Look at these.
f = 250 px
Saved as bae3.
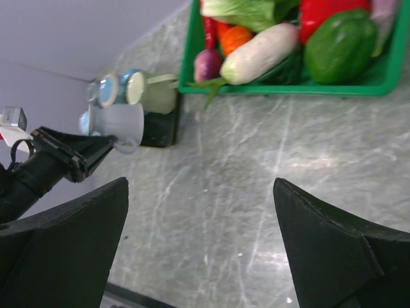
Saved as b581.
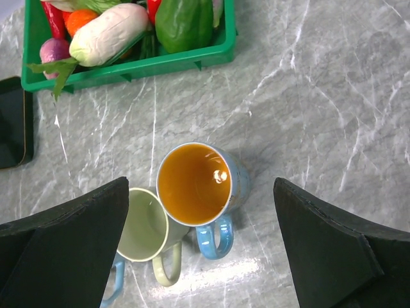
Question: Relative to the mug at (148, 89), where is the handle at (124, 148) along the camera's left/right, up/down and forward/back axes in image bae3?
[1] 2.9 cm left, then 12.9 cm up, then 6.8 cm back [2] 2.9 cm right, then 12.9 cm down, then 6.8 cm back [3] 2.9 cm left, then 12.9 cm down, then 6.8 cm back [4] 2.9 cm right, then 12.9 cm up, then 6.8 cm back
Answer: 3

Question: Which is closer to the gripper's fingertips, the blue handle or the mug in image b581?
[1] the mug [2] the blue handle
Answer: 2

